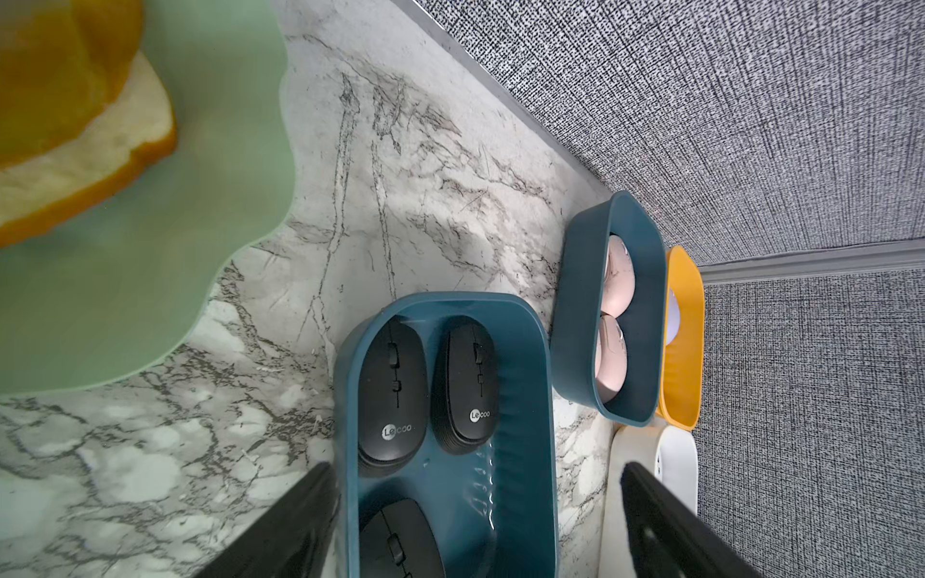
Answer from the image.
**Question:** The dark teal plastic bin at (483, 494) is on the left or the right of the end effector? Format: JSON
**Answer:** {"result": "right"}

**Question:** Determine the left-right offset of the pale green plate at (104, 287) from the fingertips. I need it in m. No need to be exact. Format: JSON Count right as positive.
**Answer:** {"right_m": -0.15}

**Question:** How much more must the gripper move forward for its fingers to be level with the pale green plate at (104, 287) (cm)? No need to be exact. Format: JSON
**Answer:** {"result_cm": 6}

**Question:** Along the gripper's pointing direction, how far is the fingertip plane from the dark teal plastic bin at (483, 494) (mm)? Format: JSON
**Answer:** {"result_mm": 114}

